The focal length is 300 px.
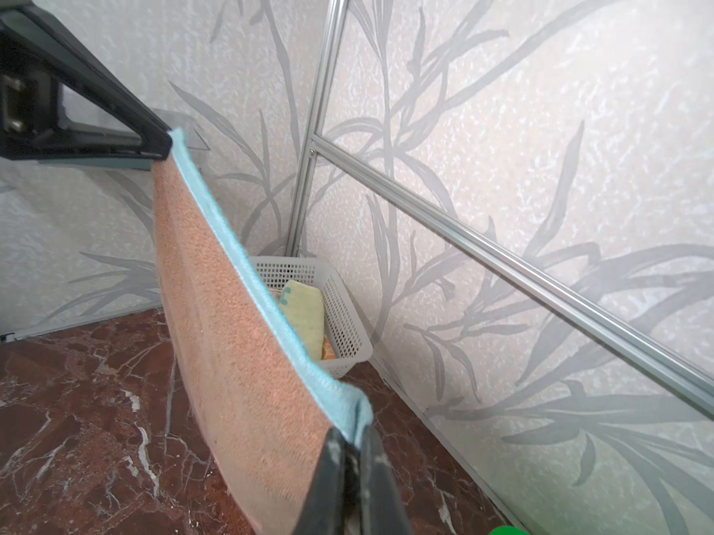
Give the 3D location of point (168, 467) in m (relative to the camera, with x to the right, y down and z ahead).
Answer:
(-0.298, 0.297, 0.466)

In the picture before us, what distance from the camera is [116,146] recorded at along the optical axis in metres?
0.179

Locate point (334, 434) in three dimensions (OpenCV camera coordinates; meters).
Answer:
(-0.007, 0.046, 0.088)

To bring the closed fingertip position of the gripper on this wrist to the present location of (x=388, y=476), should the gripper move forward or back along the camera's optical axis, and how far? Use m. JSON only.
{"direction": "back", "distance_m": 0.020}

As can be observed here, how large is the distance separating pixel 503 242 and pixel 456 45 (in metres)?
0.332

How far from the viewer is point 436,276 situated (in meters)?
0.639

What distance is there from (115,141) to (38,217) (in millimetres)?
579

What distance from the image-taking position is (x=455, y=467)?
0.610 metres

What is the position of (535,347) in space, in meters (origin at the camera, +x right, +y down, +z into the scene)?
(0.304, 0.129, 0.523)

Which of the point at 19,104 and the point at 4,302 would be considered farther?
the point at 4,302

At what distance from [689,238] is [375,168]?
52.1 cm

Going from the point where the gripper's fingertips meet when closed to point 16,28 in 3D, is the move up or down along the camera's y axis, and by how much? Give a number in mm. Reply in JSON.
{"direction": "up", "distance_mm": 153}

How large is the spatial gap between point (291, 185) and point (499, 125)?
0.561 meters

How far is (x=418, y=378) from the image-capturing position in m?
0.712

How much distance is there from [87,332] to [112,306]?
0.127m

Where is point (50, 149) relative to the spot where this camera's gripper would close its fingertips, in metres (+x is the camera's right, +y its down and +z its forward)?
(-0.167, -0.113, 0.070)

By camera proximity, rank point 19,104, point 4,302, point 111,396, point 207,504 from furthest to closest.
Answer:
point 4,302 → point 111,396 → point 207,504 → point 19,104

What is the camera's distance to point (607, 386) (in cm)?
46.1

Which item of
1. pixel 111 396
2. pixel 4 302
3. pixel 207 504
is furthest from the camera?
pixel 4 302

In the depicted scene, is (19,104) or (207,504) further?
(207,504)

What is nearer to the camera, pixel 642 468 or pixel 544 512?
pixel 642 468

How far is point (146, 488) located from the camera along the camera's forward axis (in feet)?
1.433

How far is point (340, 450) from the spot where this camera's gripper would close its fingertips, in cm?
1.3

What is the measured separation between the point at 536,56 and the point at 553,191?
187mm

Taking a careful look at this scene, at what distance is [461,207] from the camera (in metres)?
0.576

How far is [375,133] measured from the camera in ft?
2.259

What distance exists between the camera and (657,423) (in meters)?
0.428
